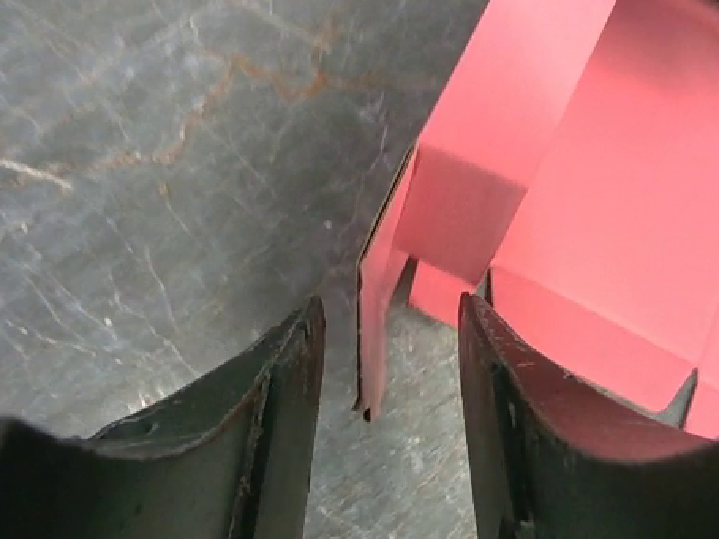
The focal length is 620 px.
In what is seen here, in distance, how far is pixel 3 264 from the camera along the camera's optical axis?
0.590 feet

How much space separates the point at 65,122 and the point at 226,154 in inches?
1.86

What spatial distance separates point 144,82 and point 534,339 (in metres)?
0.14

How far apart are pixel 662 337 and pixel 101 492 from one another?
193mm

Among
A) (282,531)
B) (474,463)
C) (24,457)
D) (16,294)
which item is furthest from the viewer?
(16,294)

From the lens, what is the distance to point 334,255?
19.1 cm

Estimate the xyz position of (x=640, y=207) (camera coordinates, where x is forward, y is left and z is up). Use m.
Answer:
(0.204, -0.096, 0.021)

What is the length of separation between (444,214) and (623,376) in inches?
4.12

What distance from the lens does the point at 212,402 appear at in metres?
0.09

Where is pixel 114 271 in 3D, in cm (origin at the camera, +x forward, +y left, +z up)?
(18.3, 7.0, 0.0)

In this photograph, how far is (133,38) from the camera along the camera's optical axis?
190 mm

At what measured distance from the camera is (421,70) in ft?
0.66

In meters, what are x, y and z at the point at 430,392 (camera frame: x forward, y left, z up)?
(0.190, -0.022, -0.037)

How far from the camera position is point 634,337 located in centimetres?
19.8

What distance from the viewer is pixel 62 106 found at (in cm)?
18.6

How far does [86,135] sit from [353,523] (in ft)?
0.45

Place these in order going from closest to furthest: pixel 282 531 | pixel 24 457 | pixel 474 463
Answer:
pixel 24 457, pixel 282 531, pixel 474 463

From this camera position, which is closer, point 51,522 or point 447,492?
point 51,522

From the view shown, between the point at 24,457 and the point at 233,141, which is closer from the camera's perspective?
the point at 24,457

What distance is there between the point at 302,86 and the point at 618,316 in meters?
0.13

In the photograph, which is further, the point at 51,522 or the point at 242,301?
the point at 242,301

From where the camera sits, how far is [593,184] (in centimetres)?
20.4

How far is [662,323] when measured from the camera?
0.657 ft
